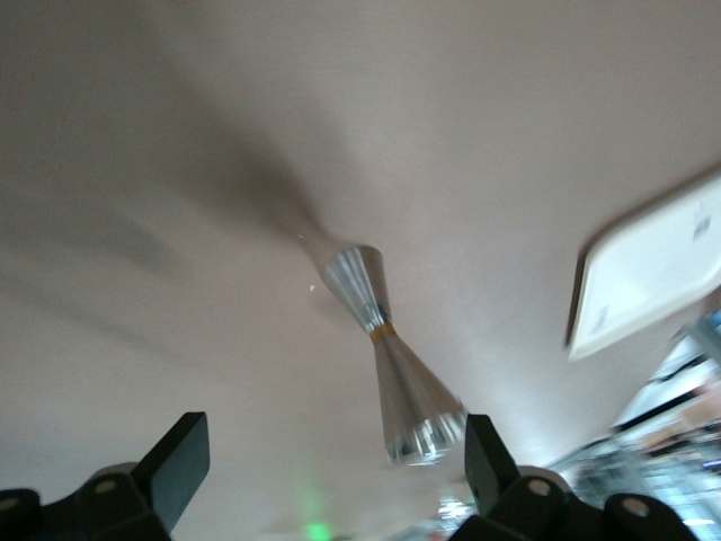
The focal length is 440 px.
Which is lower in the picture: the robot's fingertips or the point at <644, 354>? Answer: The robot's fingertips
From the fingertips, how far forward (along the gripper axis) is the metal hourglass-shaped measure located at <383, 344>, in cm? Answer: 6.9 cm
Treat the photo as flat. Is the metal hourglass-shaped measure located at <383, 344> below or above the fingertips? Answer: Above
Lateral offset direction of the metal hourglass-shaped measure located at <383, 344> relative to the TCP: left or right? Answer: Right
